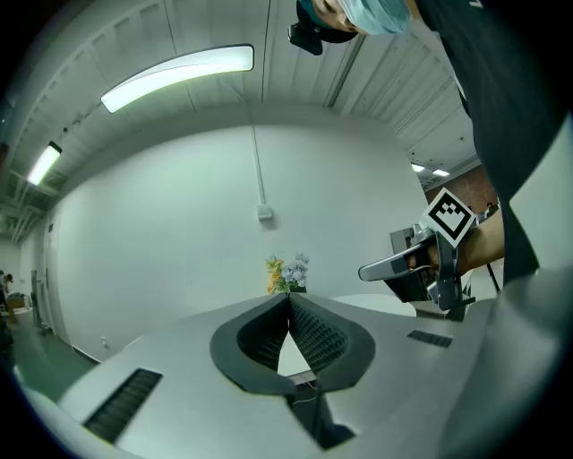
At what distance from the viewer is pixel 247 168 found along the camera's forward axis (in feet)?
3.259

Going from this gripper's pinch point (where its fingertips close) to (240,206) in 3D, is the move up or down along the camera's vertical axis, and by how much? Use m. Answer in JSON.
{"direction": "up", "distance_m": 0.204}

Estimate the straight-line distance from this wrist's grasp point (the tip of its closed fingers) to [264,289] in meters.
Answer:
0.785

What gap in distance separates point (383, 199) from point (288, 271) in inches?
44.13

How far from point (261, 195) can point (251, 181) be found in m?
0.150

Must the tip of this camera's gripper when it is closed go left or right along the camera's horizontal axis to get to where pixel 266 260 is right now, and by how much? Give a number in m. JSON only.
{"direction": "left", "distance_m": 0.144}

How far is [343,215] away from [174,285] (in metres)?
1.344

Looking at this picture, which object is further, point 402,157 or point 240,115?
point 402,157

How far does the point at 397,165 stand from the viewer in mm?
1275

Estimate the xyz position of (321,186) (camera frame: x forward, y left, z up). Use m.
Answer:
(1.035, -0.275, 0.337)

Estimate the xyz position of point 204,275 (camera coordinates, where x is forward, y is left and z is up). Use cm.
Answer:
(77.9, 54.5, -31.4)

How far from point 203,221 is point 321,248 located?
2.789 ft

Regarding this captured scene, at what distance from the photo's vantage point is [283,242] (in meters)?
0.891

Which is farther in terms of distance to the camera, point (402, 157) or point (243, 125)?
point (402, 157)

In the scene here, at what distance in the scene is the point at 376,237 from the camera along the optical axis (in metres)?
0.997

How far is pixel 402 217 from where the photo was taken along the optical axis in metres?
1.091

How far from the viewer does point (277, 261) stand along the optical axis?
0.738 meters

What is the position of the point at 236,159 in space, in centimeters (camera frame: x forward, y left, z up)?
(100.8, 41.9, 57.1)

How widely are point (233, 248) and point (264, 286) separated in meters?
0.317

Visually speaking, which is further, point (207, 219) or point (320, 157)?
point (320, 157)

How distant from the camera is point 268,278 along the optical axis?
82.3 cm

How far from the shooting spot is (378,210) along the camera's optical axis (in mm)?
1063

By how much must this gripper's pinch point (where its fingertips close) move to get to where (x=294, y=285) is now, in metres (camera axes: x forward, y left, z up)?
(0.524, -0.025, -0.230)

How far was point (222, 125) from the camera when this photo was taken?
3.616ft

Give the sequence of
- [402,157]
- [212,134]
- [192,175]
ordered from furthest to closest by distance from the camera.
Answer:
[402,157] > [212,134] > [192,175]

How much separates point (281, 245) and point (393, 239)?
0.972 meters

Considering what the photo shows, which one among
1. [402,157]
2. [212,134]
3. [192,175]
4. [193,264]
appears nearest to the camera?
[193,264]
